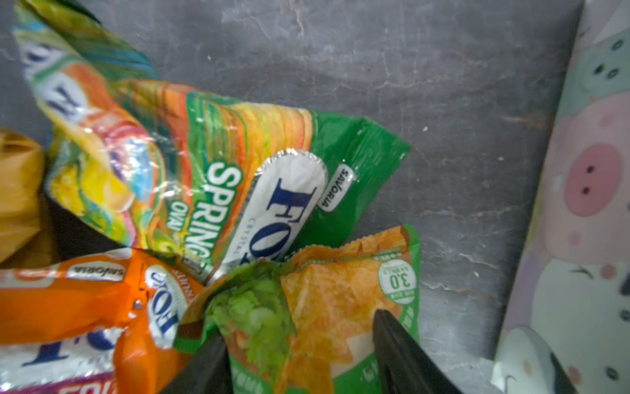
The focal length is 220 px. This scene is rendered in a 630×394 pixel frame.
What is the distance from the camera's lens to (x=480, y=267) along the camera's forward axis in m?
0.133

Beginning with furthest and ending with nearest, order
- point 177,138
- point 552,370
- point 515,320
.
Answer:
point 515,320
point 552,370
point 177,138

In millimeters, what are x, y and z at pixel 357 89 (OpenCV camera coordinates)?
(29, -60, 132)

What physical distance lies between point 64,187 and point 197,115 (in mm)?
72

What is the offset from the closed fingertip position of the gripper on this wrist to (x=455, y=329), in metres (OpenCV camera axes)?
(0.090, 0.027, 0.041)

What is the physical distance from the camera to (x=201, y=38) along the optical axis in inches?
5.33

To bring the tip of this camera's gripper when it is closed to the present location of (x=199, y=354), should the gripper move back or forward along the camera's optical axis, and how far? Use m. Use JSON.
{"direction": "back", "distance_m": 0.026}

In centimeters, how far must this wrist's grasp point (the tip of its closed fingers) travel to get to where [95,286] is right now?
10.2

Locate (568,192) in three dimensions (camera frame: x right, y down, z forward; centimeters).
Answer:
(11.8, -0.1, 10.0)

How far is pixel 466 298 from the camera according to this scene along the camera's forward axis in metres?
0.135

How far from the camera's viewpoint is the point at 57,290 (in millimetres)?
98

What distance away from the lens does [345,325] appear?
0.272 ft

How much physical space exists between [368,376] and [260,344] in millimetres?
41

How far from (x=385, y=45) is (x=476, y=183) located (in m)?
0.093

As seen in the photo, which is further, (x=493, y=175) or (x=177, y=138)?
(x=493, y=175)

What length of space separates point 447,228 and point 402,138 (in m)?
0.058

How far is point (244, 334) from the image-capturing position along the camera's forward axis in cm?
7.5

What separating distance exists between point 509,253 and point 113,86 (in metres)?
0.204

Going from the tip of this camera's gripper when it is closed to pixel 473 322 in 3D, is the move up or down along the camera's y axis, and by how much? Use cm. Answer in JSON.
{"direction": "down", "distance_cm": 2.2}

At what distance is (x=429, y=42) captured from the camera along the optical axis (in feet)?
0.419

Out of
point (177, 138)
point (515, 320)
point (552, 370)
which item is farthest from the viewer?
point (515, 320)

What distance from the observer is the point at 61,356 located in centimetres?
9.7

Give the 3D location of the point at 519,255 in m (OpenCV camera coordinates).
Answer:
(0.126, 0.033, 0.131)

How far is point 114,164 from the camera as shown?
0.230ft

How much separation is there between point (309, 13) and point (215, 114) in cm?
10.0

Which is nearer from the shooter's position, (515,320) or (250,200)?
(250,200)

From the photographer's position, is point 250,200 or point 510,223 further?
point 510,223
